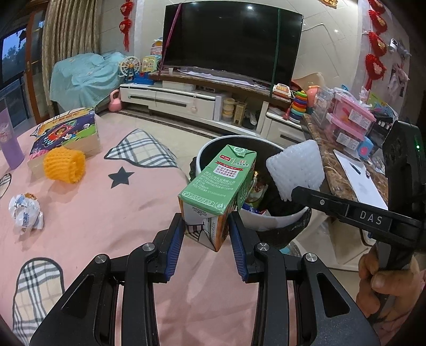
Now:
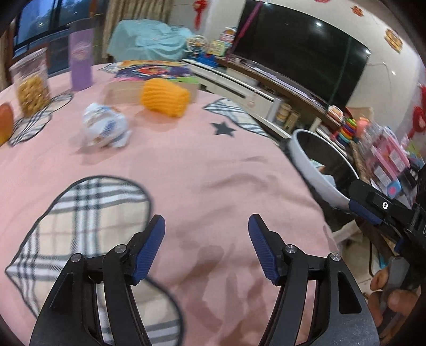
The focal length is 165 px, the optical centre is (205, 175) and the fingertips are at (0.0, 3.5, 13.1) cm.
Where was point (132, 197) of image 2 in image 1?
[51, 274]
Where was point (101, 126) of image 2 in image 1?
[21, 218]
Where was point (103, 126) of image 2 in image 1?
[22, 217]
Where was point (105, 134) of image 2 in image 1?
[25, 224]
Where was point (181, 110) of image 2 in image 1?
[77, 174]
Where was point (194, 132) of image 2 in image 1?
[92, 192]
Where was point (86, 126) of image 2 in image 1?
[14, 219]
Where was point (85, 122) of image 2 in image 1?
[12, 216]
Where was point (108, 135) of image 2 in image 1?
[27, 224]
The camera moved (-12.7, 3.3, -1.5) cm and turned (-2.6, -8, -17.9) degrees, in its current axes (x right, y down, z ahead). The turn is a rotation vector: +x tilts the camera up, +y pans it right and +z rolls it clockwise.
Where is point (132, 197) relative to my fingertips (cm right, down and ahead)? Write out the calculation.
Match in image 1: (51, 274)
Lens distortion: too large to triangulate
Estimated depth ≈ 15.0 cm
Right of the camera ≈ -7.2 cm
Down from the camera ≈ 2.2 cm
From the fingertips = (right, down, depth) - fingertips = (-7.2, 2.2, 15.0) - (0.0, 3.5, 13.1) = (-7.2, -1.3, 1.9) cm
Would the fingertips close on that exact spot? no
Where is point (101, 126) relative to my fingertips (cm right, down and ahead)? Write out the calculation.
Match in image 1: (21, 218)
Lens distortion: too large to triangulate
Estimated depth ≈ 15.9 cm
Right of the camera ≈ -12.1 cm
Down from the camera ≈ -5.7 cm
From the fingertips = (right, down, depth) - fingertips = (-12.1, -5.7, 15.9) - (0.0, 3.5, 13.1) = (-12.1, -9.2, 2.8) cm
Would the fingertips close on that exact spot? no
